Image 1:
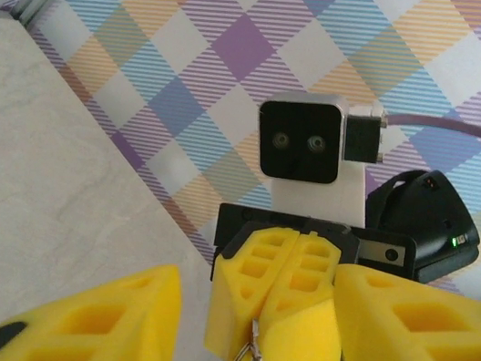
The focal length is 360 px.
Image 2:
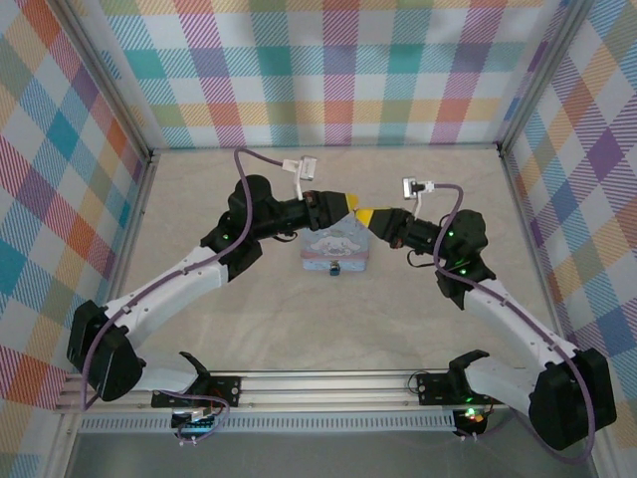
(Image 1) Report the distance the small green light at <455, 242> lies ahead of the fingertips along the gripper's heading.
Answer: 10.6 centimetres
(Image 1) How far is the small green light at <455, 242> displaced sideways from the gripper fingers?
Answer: 12.5 centimetres to the right
